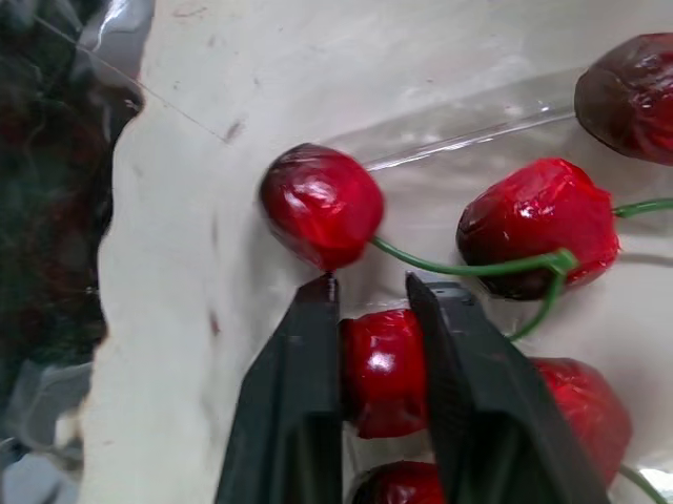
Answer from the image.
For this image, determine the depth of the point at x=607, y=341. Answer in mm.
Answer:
95 mm.
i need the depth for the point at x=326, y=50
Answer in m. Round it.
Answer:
0.11 m.
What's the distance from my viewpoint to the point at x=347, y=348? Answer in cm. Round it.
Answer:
9 cm.
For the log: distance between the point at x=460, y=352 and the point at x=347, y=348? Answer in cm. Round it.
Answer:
3 cm.
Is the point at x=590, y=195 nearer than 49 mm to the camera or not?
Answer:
No.
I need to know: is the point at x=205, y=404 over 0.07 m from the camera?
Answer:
Yes.
